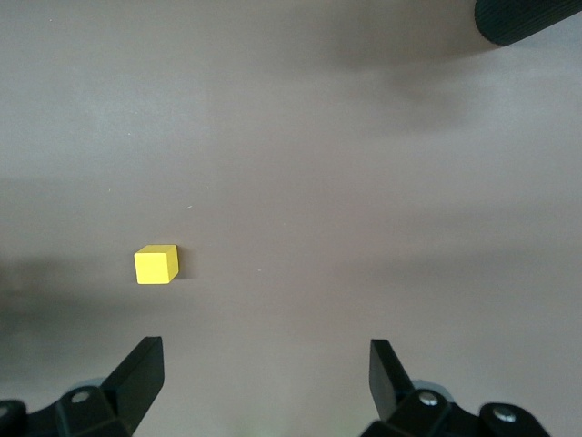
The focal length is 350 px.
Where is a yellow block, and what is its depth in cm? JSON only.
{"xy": [156, 259], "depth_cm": 52.8}
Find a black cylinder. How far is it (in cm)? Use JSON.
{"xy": [506, 22], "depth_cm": 44.7}
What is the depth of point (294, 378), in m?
0.62
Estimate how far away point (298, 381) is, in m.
0.62
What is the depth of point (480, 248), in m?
0.57
